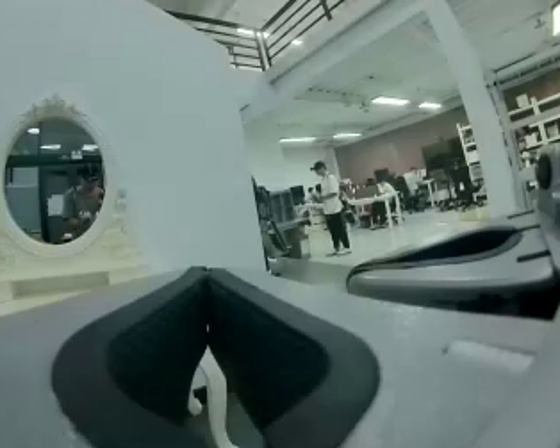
camera range to the spot at pixel (x=336, y=66) (feet): 11
the spot at pixel (x=336, y=247)-the spot at pixel (x=268, y=90) closer to camera: spot at pixel (x=268, y=90)
the spot at pixel (x=268, y=90) to the spot at pixel (x=150, y=124) straight line (feet): 10
sensor-to-spot at pixel (x=147, y=197) distance (feet): 4
